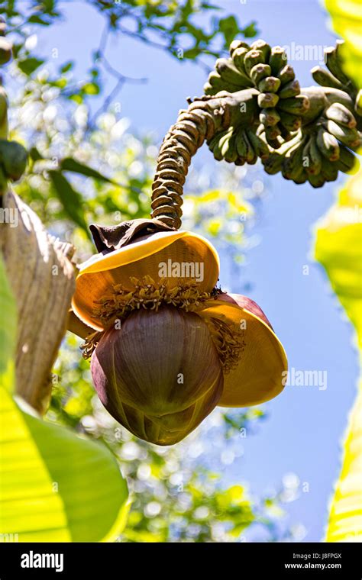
- Determine whether the bunch of green bananas at x=266, y=85 is narrower than 40 cm. (Y/N)
= Y
